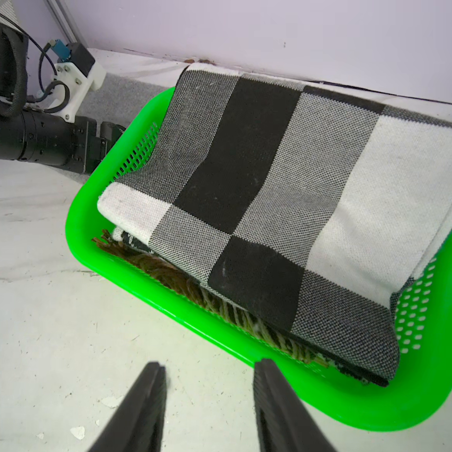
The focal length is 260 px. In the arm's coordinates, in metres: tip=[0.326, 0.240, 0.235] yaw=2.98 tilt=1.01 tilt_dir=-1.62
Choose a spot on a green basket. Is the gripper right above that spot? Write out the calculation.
Green basket: pixel (371, 407)
Going straight down, the gripper lands at: (243, 388)
Error right in the image ~ 0.094 m
Error up in the image ~ -0.011 m
Image right, in the arm's axes = (cos(yaw), sin(yaw)) = (cos(2.98), sin(2.98)) = (-0.987, 0.161)
Image up, in the arm's axes = (-sin(yaw), cos(yaw)) = (-0.161, -0.987)
Move = error right * image right + error up * image up = 0.094 * (-0.987, 0.161) + (-0.011) * (-0.161, -0.987) = (-0.091, 0.026) m
Goal = tip + move = (0.326, 0.240) + (-0.091, 0.026) = (0.235, 0.266) m
Length of the move = sqrt((-0.091)**2 + 0.026**2) = 0.095 m
Lined up (within 0.02 m)? 0.095 >= 0.02, so no
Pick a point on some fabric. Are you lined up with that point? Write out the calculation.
Fabric: pixel (294, 191)
Going straight down, the gripper lands at: (243, 388)
Error right in the image ~ 0.070 m
Error up in the image ~ 0.166 m
Image right, in the arm's axes = (cos(yaw), sin(yaw)) = (cos(2.98), sin(2.98)) = (-0.987, 0.161)
Image up, in the arm's axes = (-sin(yaw), cos(yaw)) = (-0.161, -0.987)
Move = error right * image right + error up * image up = 0.070 * (-0.987, 0.161) + 0.166 * (-0.161, -0.987) = (-0.096, -0.153) m
Goal = tip + move = (0.326, 0.240) + (-0.096, -0.153) = (0.230, 0.087) m
Length of the move = sqrt((-0.096)**2 + (-0.153)**2) = 0.181 m
Lined up (within 0.02 m)? 0.181 >= 0.02, so no
